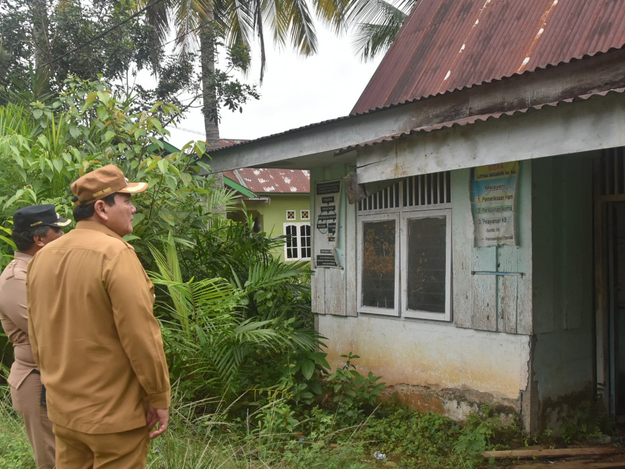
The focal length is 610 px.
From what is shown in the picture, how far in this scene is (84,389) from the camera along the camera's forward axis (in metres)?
2.38

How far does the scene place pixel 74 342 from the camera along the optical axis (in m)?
2.38

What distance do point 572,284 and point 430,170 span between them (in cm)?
180

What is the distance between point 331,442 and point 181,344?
1499mm

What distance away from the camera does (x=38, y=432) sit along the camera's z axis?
10.1ft

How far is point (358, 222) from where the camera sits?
6448 millimetres

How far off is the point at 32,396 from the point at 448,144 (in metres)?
3.13

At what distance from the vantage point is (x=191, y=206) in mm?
6516

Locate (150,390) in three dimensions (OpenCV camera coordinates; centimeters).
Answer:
(-65, 62, 241)

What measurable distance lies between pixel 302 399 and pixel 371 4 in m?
13.9

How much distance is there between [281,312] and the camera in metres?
6.67

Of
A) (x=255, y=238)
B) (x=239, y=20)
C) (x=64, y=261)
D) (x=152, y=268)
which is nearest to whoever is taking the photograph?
(x=64, y=261)

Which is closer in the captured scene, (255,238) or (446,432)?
(446,432)

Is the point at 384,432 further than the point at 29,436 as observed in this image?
Yes

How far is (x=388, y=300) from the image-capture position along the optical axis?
606 centimetres

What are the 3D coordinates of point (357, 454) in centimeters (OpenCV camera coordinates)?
(33, 160, 442)

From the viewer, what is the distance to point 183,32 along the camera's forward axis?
13146 mm

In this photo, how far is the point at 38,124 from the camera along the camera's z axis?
6.71m

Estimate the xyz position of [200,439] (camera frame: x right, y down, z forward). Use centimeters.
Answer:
(-76, 138, 408)

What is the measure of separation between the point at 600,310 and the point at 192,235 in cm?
416

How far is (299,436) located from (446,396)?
1.37m

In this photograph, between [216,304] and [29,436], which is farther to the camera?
[216,304]

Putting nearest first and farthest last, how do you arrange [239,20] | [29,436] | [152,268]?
1. [29,436]
2. [152,268]
3. [239,20]
